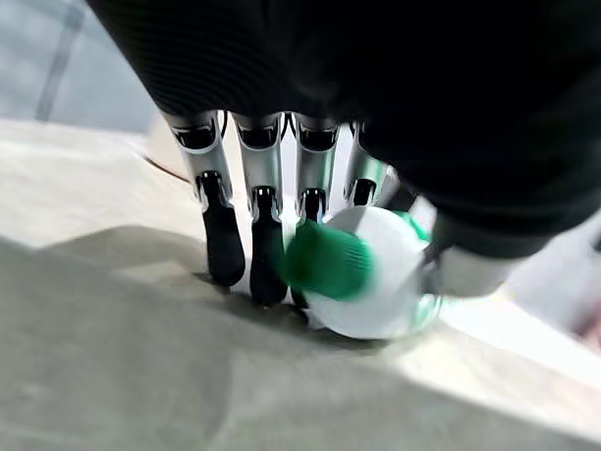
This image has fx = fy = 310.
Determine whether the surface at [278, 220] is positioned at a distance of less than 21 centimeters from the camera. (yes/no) yes
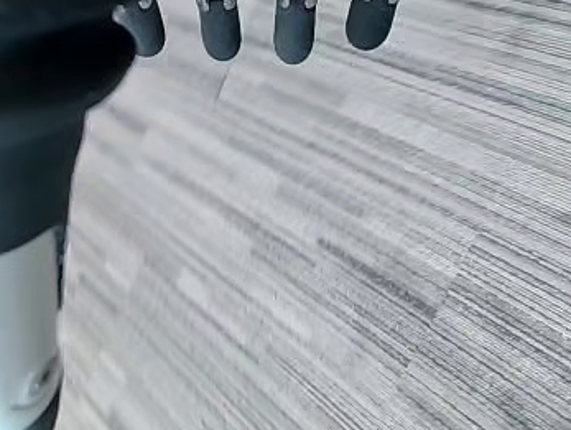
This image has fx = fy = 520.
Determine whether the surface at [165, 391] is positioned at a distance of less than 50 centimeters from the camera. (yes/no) no
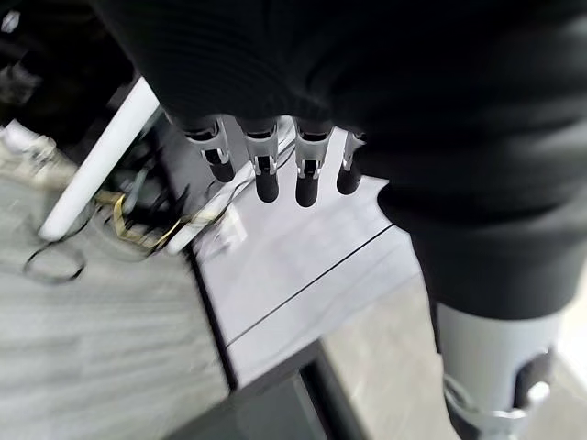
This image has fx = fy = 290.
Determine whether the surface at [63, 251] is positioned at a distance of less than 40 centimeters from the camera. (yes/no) no
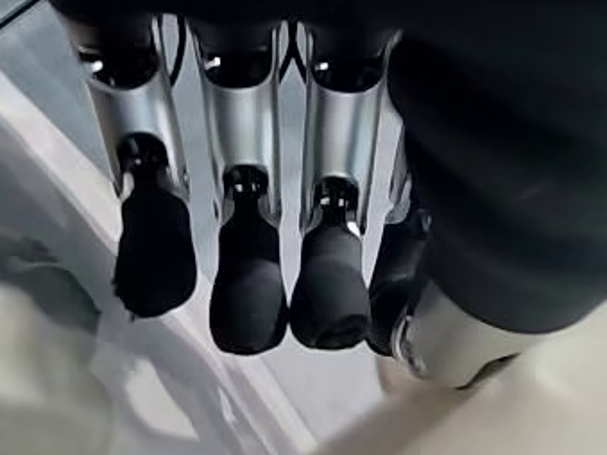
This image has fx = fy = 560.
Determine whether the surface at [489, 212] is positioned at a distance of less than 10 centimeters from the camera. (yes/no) yes
